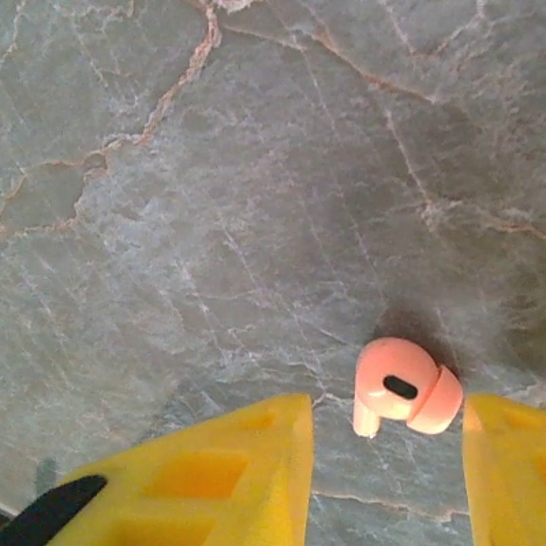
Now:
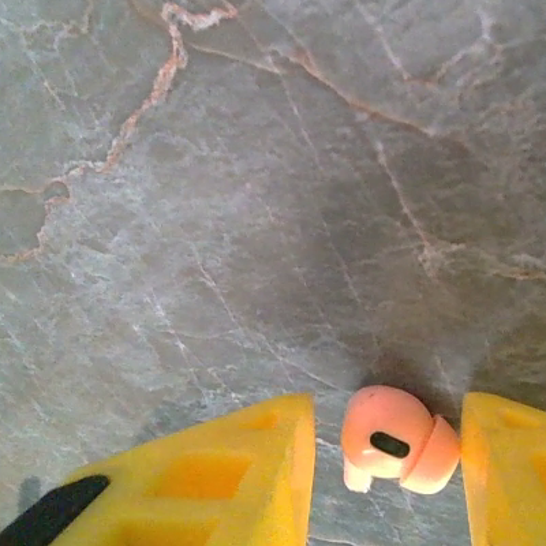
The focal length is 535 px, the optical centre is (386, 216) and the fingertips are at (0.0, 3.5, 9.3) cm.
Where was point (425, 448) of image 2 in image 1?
[430, 394]
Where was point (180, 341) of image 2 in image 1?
[203, 304]
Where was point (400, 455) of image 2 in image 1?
[409, 396]
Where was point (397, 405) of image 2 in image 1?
[405, 353]
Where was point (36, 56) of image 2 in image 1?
[84, 38]
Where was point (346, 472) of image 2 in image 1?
[356, 418]
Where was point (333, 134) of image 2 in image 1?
[348, 103]
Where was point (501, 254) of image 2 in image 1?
[494, 209]
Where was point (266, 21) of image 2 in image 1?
[292, 3]
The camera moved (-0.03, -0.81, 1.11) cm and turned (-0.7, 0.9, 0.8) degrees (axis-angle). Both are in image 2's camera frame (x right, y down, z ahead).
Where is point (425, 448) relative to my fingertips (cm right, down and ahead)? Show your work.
Same point in image 1: (430, 394)
Lens distortion: small
Corrected for the turn = (430, 394) rotated by (0.7, -0.9, -0.8) degrees = (424, 386)
Disparity in y = 386 - 448 = -62 px
Pixels from centre = 386 - 216 = 170 px
Depth = (focal length * move down - pixels from centre * move ahead) / disparity = (535 * (-0.81) - 170 * 1.11) / (-62) = (-433.35 - 188.7) / (-62) = -622.05 / (-62) = 10.0 cm
Right of the camera = (x - centre x) * depth / focal length = (425 - 386) * 10.0 / 535 = 0.7 cm
Down from the camera = (y - centre y) * depth / focal length = (448 - 216) * 10.0 / 535 = 4.3 cm
From the fingertips = (right, down, depth) - fingertips = (0.7, 4.3, 10.0) - (0.0, 3.5, 9.3) = (0.7, 0.8, 0.7) cm
Between the fingers? maybe
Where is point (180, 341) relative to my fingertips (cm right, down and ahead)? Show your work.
Same point in image 1: (203, 304)
Lens distortion: small
Corrected for the turn = (203, 304) rotated by (0.7, -0.9, -0.8) degrees = (195, 300)
Disparity in y = 300 - 341 = -41 px
Pixels from centre = 300 - 216 = 84 px
Depth = (focal length * move down - pixels from centre * move ahead) / disparity = (535 * (-0.81) - 84 * 1.11) / (-41) = (-433.35 - 93.24) / (-41) = -526.59 / (-41) = 12.8 cm
Right of the camera = (x - centre x) * depth / focal length = (180 - 386) * 12.8 / 535 = -4.9 cm
Down from the camera = (y - centre y) * depth / focal length = (341 - 216) * 12.8 / 535 = 3.0 cm
From the fingertips = (right, down, depth) - fingertips = (-4.9, 3.0, 12.8) - (0.0, 3.5, 9.3) = (-4.9, -0.5, 3.5) cm
Between the fingers? no
